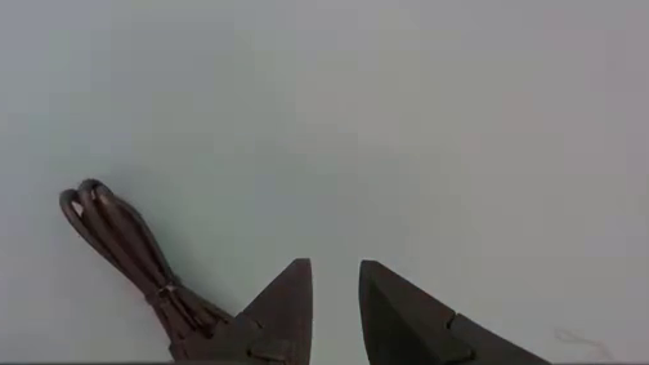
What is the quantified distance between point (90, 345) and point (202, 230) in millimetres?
71

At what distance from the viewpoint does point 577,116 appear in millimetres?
215

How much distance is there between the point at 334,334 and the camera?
0.200 metres

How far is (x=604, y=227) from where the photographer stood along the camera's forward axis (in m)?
0.228

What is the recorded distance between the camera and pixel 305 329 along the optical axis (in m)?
0.071

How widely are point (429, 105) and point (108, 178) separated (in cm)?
14.3

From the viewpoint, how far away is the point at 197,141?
0.172 m

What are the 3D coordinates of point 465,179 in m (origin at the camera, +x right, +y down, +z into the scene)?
(0.067, -0.001, 0.204)

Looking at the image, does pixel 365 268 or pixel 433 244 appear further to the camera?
pixel 433 244

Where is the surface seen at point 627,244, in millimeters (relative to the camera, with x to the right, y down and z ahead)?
(164, 34, 233)

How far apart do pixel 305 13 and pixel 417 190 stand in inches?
3.65

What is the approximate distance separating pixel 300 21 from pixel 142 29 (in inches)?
2.49

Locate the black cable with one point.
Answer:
(135,258)

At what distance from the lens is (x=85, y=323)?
6.73 inches

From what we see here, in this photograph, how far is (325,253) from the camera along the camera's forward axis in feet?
0.632

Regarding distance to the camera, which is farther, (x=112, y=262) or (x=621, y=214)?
(x=621, y=214)

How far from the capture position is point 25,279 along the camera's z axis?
16.3cm

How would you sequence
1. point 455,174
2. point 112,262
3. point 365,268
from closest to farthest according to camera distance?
point 365,268 < point 112,262 < point 455,174
